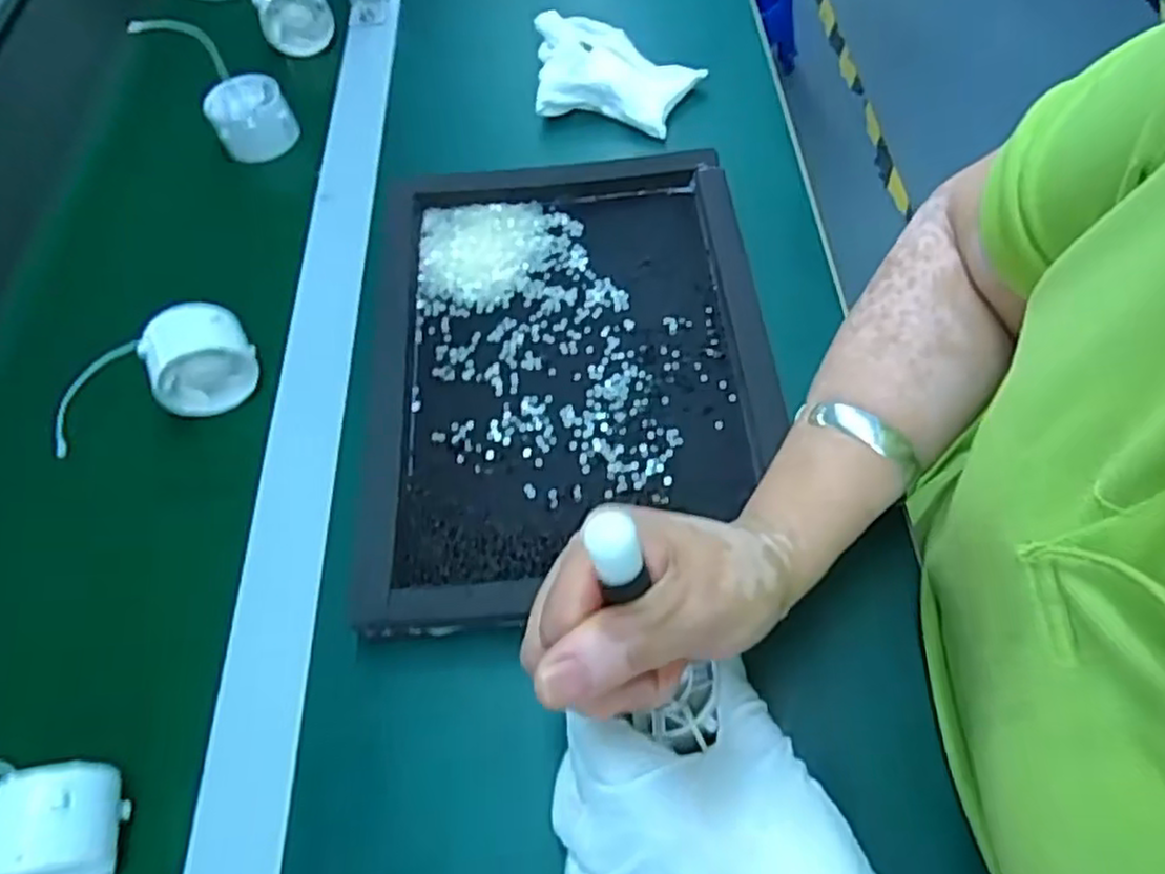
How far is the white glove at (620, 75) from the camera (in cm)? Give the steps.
Endpoints: (539, 35), (707, 72)
Actual size ≈ 13.0 cm
Size in the image = √((707 - 539)² + (72 - 35)²) = 172 px
Focal length ≈ 770 px
Distance from the camera = focal length · actual size / size in the image = 770 · 13.0 / 172 = 58.2 cm
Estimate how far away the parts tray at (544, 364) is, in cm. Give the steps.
Endpoints: (521, 170), (521, 622)
Actual size ≈ 25.2 cm
Size in the image = 622 - 170 = 452 px
Distance from the camera = focal length · actual size / size in the image = 770 · 25.2 / 452 = 42.9 cm
